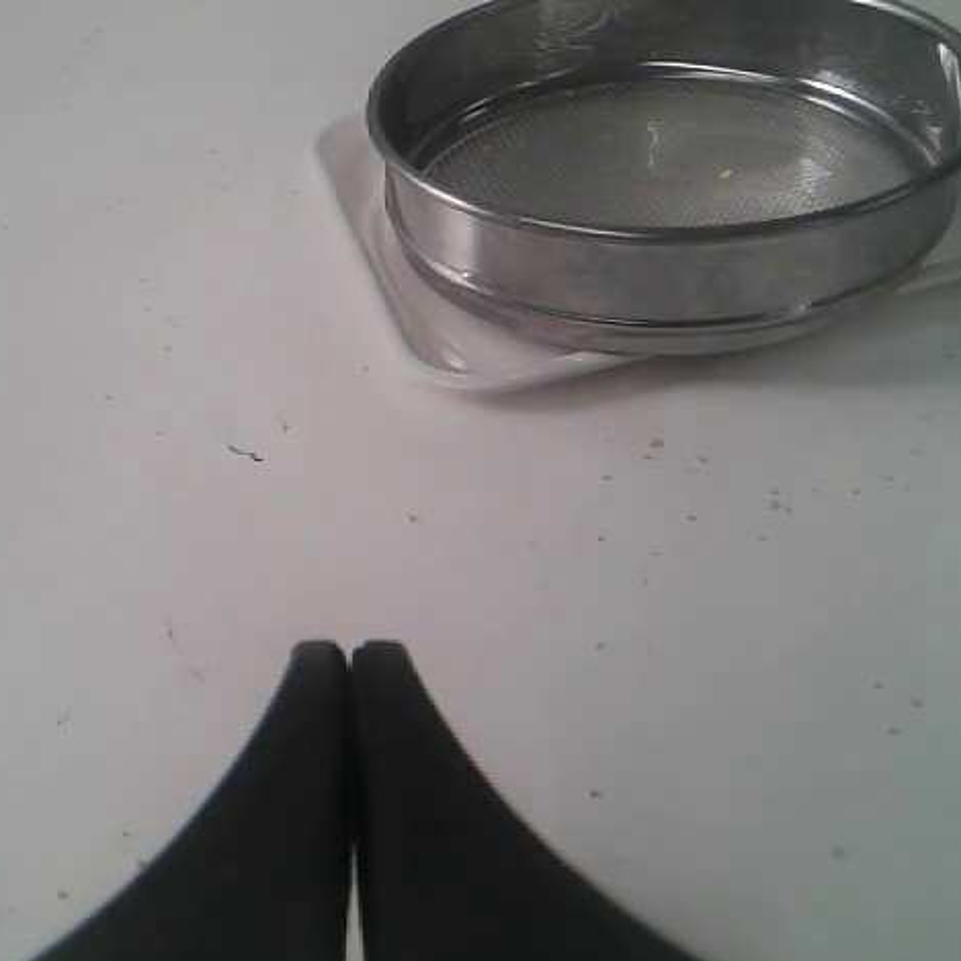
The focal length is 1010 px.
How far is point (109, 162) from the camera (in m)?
0.475
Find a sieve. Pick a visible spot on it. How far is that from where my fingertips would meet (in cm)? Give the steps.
Where the fingertips would meet: at (346, 715), depth ~ 12.0 cm
Sieve: at (666, 255), depth ~ 28.7 cm
Forward = object depth - fingertip depth = 28.7 - 12.0 = 16.7 cm
Right of the fingertips ~ 9.3 cm
Down from the fingertips ~ -8.6 cm
Total distance = sqrt(forward**2 + right**2 + down**2) = sqrt(16.7**2 + 9.3**2 + (-8.6)**2) = 21.0 cm
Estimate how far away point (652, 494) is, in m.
0.298
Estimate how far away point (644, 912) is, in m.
0.213
